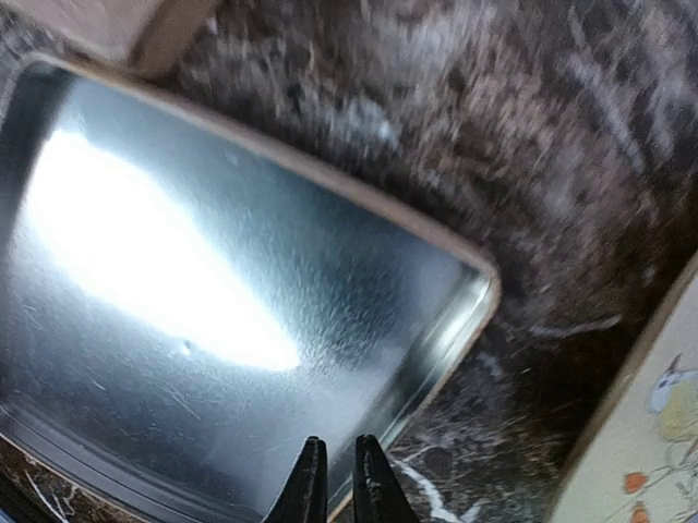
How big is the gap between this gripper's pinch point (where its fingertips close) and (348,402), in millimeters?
28

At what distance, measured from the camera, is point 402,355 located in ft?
0.381

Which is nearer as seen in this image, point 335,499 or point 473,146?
point 473,146

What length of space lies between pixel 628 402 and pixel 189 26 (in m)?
0.195

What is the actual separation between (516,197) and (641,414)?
4.42 inches

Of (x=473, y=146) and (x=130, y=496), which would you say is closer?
(x=473, y=146)

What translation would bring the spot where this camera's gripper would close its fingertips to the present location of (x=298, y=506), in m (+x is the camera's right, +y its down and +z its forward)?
(-0.008, -0.005, -0.032)

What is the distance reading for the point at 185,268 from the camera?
0.109m

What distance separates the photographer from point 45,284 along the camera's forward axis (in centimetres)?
11.1

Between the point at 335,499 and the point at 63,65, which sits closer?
the point at 63,65

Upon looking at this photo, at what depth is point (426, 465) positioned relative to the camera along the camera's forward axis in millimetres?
130

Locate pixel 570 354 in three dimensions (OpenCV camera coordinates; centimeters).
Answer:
(8.5, 3.4, 11.6)

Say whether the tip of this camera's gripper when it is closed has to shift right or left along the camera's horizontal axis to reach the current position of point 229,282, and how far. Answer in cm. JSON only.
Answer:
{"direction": "left", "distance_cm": 3.4}

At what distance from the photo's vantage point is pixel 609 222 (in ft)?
0.339

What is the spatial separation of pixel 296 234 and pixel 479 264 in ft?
0.182

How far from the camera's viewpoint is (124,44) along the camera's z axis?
2.77 inches

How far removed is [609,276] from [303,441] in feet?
0.412

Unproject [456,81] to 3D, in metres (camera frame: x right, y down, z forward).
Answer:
(0.033, -0.051, 0.094)

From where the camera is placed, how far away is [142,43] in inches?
2.89

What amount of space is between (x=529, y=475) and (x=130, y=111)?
0.681 ft

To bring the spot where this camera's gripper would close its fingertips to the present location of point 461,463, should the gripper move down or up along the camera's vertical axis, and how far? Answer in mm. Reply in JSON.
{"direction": "down", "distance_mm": 29}

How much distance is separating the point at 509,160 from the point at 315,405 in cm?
10.1

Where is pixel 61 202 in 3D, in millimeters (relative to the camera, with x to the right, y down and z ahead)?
(-95, -21, 103)

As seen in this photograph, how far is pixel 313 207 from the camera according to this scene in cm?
10.4

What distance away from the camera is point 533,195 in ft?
0.335
